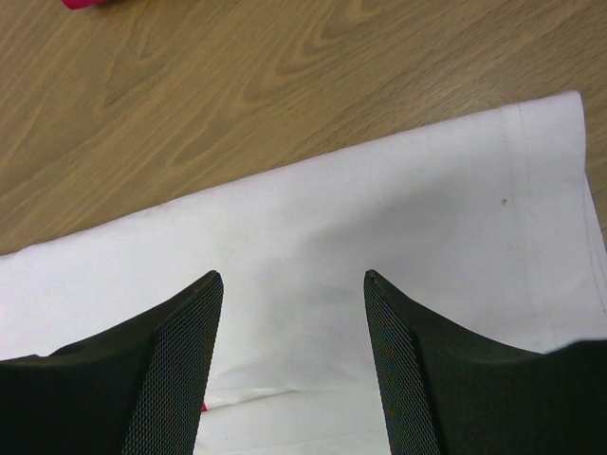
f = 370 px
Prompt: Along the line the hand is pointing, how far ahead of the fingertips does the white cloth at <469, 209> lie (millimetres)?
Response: 32mm

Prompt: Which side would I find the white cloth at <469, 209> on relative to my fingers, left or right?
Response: right

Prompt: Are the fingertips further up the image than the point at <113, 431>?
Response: yes

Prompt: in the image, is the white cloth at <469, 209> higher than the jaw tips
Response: yes

